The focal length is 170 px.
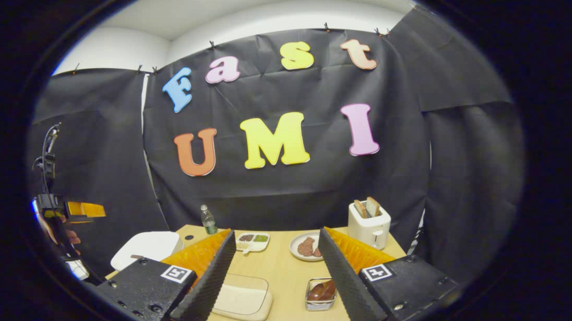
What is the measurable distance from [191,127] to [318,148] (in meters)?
0.777

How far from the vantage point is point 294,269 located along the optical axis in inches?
18.94

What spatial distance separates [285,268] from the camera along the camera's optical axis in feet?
1.628

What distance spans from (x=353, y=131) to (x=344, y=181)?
0.307 m

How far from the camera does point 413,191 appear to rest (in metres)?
0.788

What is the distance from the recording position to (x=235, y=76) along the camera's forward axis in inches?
35.40

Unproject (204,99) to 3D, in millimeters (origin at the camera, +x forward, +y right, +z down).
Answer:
(901, -500, -439)

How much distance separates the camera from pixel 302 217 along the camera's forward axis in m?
0.885

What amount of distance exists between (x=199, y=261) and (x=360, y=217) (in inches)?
23.04

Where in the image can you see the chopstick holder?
(320, 294)

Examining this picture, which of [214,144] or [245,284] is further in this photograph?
[214,144]

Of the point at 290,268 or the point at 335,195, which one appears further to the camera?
the point at 335,195

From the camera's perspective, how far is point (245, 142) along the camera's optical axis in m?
0.918

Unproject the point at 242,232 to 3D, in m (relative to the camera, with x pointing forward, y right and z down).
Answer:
(0.795, -0.225, 0.430)

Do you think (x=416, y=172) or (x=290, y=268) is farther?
(x=416, y=172)

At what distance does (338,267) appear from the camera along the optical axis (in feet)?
0.285

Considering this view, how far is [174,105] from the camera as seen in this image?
0.898m

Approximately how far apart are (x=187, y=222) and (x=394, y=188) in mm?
1373
